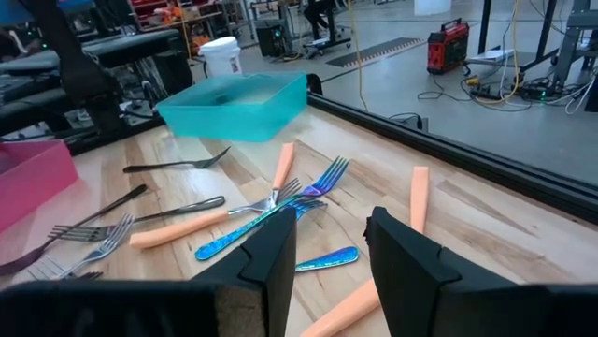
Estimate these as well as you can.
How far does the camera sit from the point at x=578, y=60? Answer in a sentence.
The distance from the camera to the point at x=578, y=60 comes out to 2.54 meters.
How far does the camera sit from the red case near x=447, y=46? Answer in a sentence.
The distance from the camera to the red case near x=447, y=46 comes out to 3.20 meters.
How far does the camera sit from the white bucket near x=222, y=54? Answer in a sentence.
The distance from the camera to the white bucket near x=222, y=54 comes out to 3.58 meters.
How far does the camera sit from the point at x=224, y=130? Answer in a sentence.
The distance from the camera to the point at x=224, y=130 comes out to 0.54 meters.
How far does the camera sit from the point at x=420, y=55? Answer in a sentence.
The distance from the camera to the point at x=420, y=55 comes out to 4.07 meters.
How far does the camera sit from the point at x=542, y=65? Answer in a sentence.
The distance from the camera to the point at x=542, y=65 comes out to 2.95 meters.
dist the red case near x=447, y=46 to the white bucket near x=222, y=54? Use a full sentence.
A string stretched from the red case near x=447, y=46 to the white bucket near x=222, y=54 would measure 2.52 meters.
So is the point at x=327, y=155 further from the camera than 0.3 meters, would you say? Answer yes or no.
Yes
